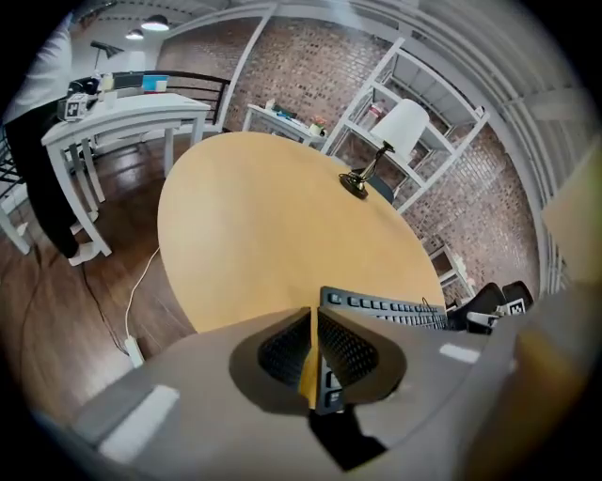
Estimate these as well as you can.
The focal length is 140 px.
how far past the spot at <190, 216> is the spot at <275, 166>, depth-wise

Roughly 19.8 cm farther from the camera.

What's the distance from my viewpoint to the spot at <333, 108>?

Somewhere near 146.4 cm.

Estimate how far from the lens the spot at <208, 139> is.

That's 29.5 cm.

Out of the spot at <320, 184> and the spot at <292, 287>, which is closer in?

The spot at <292, 287> is in front.

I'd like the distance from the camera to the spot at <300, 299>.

Depth: 15.9 cm.

